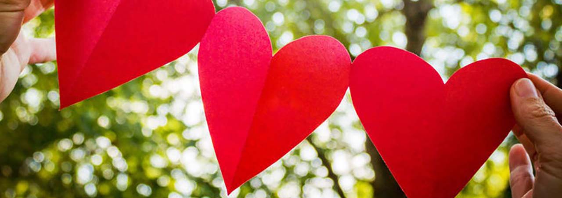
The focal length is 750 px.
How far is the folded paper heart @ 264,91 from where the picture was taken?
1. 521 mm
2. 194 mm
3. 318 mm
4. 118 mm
1.
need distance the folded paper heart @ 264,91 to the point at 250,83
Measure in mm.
11 mm.
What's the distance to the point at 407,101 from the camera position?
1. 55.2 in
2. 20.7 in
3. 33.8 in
2.
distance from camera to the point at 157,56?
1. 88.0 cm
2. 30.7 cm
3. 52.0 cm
3.
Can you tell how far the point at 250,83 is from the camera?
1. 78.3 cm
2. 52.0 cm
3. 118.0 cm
2.
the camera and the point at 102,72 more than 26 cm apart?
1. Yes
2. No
1.
